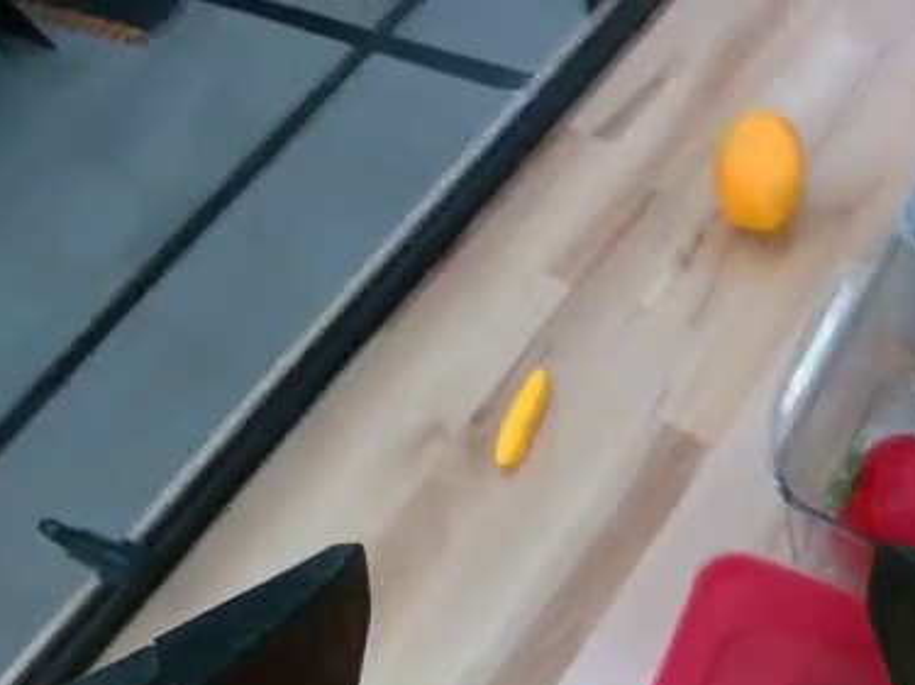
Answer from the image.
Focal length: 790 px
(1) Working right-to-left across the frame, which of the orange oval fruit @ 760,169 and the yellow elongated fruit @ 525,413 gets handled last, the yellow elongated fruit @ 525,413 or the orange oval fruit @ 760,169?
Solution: the yellow elongated fruit
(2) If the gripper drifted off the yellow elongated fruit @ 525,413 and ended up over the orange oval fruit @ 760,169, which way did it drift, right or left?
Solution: right
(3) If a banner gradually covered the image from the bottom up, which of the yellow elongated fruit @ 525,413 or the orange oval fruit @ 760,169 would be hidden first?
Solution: the yellow elongated fruit
